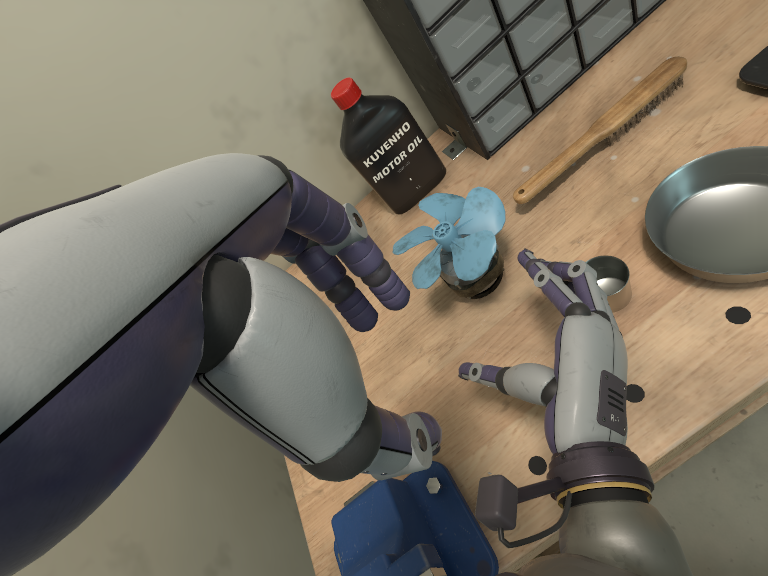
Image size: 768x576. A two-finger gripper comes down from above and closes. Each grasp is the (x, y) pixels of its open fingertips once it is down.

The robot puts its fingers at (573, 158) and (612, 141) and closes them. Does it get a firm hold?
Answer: No

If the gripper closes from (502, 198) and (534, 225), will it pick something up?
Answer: No

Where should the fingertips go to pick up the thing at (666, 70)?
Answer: [[583, 131], [625, 152]]

